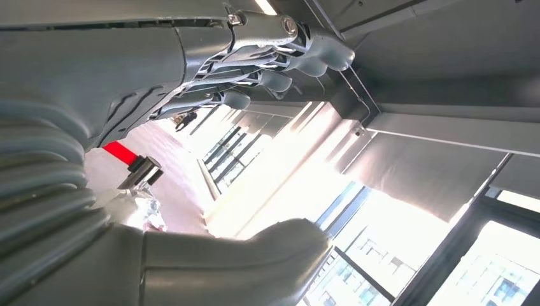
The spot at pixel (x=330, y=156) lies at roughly 207.6 centimeters from the camera.
